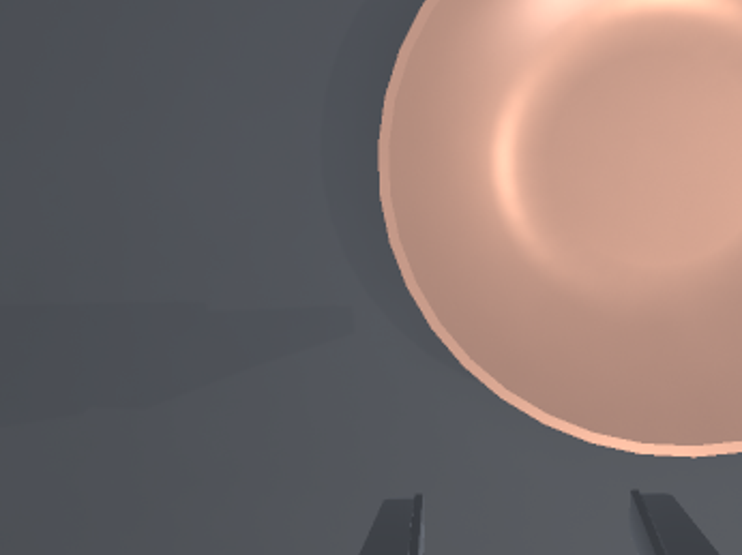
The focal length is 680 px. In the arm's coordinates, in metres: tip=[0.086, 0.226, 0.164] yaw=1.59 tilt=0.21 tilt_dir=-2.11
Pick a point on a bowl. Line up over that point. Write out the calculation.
Bowl: pixel (691, 155)
Spot straight below the gripper: (550, 342)
Gap right in the image: about 0.042 m
Gap up in the image: about 0.055 m
Image right, in the arm's axes = (cos(yaw), sin(yaw)) = (cos(1.59), sin(1.59)) = (-0.019, 1.000)
Image up, in the arm's axes = (-sin(yaw), cos(yaw)) = (-1.000, -0.019)
Move = gap right * image right + gap up * image up = 0.042 * (-0.019, 1.000) + 0.055 * (-1.000, -0.019) = (-0.056, 0.041) m
New position = tip + move = (0.086, 0.226) + (-0.056, 0.041) = (0.030, 0.267) m
Distance to move = sqrt((-0.056)^2 + 0.041^2) = 0.069 m
Lined up before moving (within 0.02 m)? 0.069 >= 0.02, so no
